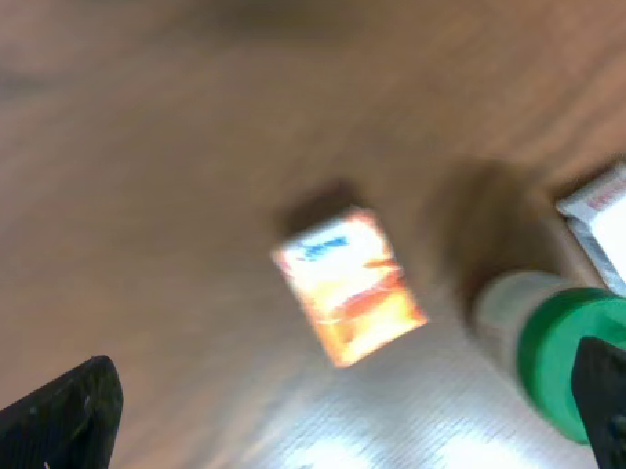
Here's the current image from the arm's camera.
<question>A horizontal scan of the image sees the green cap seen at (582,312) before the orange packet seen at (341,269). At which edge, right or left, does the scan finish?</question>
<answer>left</answer>
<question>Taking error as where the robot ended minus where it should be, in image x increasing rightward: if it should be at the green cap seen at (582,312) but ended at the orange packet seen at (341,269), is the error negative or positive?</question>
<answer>negative</answer>
